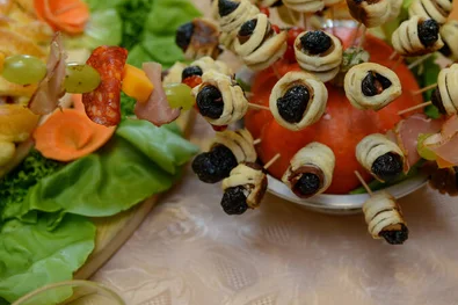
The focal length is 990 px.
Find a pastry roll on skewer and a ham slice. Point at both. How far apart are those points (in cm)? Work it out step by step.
Pastry roll on skewer: at (298, 100), depth ≈ 52.8 cm
Ham slice: at (51, 80), depth ≈ 49.6 cm
Gap across the image ≈ 12.2 cm
Depth gap = 52.8 - 49.6 = 3.2 cm
Total distance = √(gap across the image² + depth gap²) = √(12.2² + 3.2²) = 12.6 cm
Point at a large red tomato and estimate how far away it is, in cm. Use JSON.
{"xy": [333, 121], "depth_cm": 57.9}
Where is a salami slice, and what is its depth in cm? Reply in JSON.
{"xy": [108, 86], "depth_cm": 50.9}
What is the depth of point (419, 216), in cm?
64.0
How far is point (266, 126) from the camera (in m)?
0.600
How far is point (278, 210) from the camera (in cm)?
64.4
